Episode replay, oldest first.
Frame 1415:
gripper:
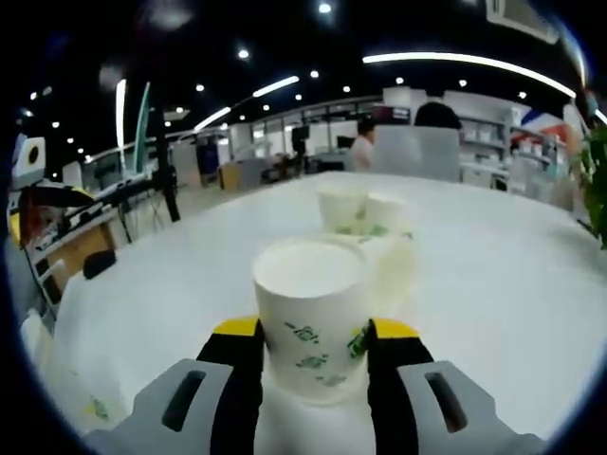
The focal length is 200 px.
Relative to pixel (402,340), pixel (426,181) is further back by sixty-six centimetres.
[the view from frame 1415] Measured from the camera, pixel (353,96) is four hundred sixty-two centimetres away.
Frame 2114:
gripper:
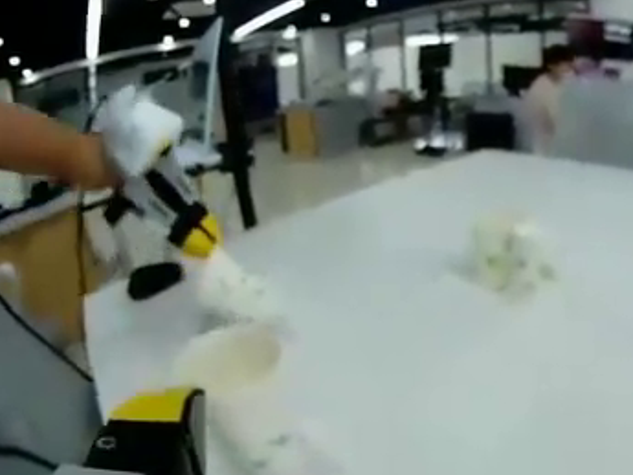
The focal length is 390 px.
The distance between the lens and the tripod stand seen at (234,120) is eighty-two centimetres.
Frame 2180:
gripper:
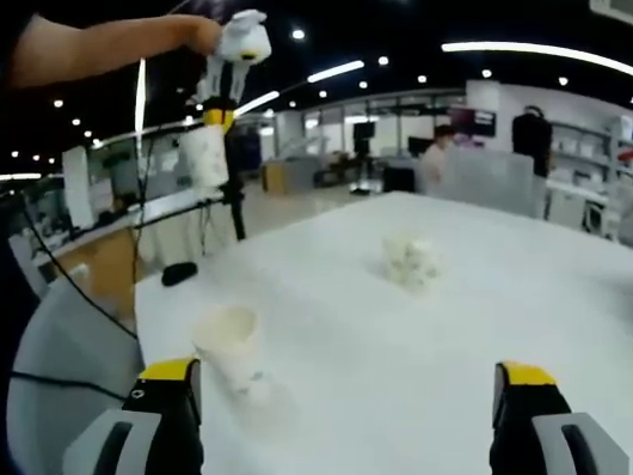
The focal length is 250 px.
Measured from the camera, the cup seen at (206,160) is thirty-two centimetres away.
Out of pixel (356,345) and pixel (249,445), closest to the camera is pixel (249,445).
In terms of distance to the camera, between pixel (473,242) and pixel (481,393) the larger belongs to pixel (473,242).
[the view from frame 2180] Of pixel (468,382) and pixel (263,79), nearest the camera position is pixel (468,382).
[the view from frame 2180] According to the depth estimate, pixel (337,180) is five hundred ninety-two centimetres from the camera.
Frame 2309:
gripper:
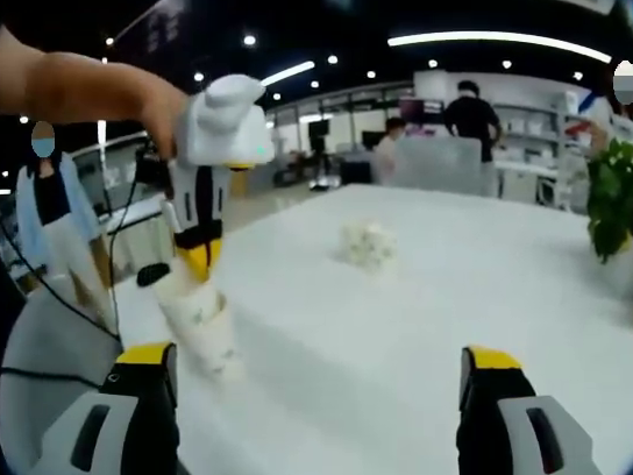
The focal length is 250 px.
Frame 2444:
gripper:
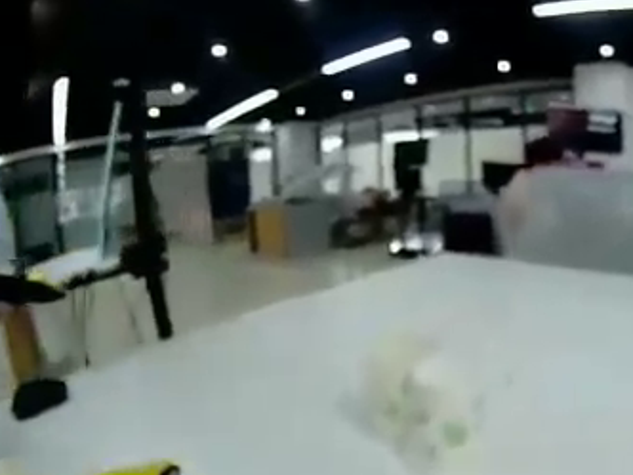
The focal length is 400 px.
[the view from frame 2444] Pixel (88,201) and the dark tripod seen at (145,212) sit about five hundred eighty-two centimetres from each other.
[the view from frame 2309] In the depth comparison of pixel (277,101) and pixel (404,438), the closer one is pixel (404,438).
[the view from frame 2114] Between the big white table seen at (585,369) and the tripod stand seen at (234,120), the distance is seventy-eight centimetres.
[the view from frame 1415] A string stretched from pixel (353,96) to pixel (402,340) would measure six hundred two centimetres.
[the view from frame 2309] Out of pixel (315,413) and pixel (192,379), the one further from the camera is pixel (192,379).
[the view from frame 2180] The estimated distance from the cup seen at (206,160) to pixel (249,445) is thirty-five centimetres.
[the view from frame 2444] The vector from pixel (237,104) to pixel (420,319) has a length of five hundred ninety centimetres.
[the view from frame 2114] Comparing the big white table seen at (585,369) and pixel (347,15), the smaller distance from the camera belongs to the big white table seen at (585,369).
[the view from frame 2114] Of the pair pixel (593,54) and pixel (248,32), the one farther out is pixel (248,32).
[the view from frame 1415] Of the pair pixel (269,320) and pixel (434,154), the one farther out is pixel (434,154).
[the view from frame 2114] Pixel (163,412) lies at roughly nine centimetres from the camera.
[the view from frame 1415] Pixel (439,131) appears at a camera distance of seventy-two centimetres.
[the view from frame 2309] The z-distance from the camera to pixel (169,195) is twenty centimetres.
